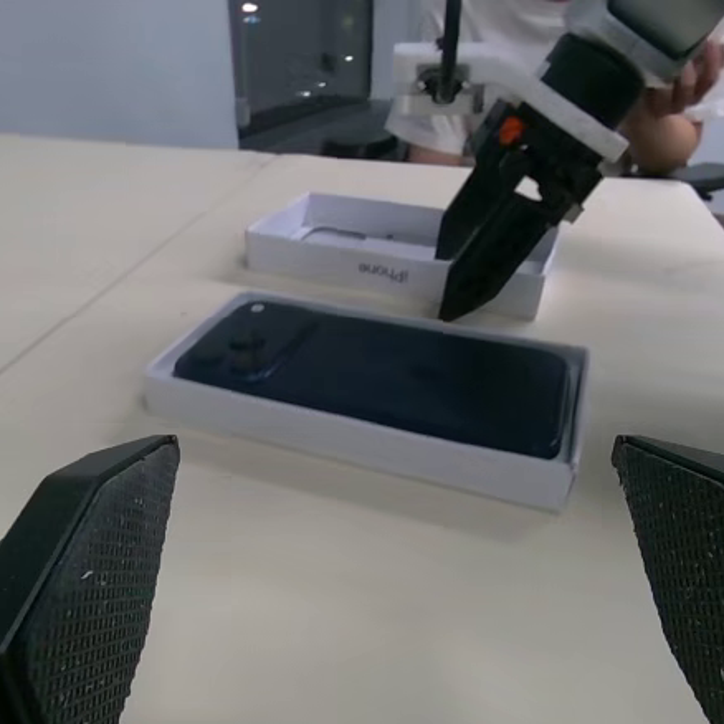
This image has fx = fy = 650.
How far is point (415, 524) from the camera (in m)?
0.221
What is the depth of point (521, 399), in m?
0.255
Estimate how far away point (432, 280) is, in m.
0.362
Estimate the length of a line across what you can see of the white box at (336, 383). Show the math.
Physical span ~ 17.3 cm
Opposite edges: (169, 350), (582, 433)
Span in pixels = sqrt((582 - 169)**2 + (433 - 350)**2) = 421 px
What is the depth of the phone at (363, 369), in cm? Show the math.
Physical span ~ 15.9 cm
Opposite edges: (200, 340), (570, 408)
Span in pixels = sqrt((570 - 200)**2 + (408 - 340)**2) = 376 px
Distance = focal length * physical span / span in pixels = 650 * 15.9 / 376 = 27.5 cm
